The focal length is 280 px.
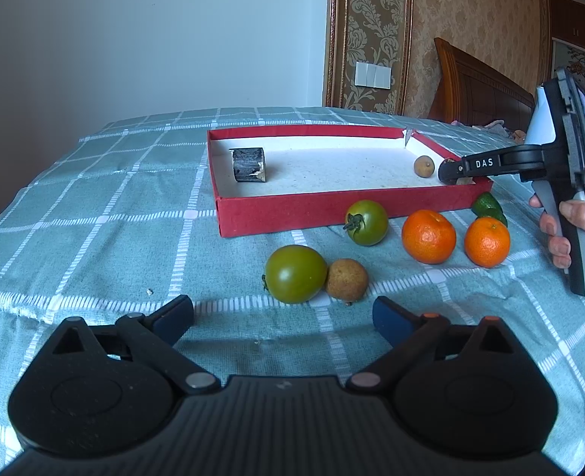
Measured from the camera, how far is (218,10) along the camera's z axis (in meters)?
0.617

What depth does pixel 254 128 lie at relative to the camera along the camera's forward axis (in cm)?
35.0

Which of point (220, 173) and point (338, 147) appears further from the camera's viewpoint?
point (338, 147)

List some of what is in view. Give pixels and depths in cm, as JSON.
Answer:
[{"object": "brown fruit", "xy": [347, 280], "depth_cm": 15.9}]

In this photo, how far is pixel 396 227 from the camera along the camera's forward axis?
241 millimetres

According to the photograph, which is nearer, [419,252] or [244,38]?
[419,252]

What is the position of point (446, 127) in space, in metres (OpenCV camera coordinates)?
(0.450, -0.314, 0.683)

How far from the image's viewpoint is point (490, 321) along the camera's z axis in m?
0.081

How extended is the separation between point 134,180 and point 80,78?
2.103 feet

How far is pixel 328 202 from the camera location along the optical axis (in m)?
0.214

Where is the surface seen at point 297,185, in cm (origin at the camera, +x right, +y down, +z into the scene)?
(0.5, -5.3, 28.6)

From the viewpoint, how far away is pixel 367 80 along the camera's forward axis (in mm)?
884

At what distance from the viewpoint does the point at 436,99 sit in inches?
42.87

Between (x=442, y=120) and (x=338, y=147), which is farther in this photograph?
(x=442, y=120)

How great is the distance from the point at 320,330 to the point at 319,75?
35.66 inches

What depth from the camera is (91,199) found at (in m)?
0.252

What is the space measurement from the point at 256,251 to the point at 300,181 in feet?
0.387

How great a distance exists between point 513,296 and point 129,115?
94.6 centimetres
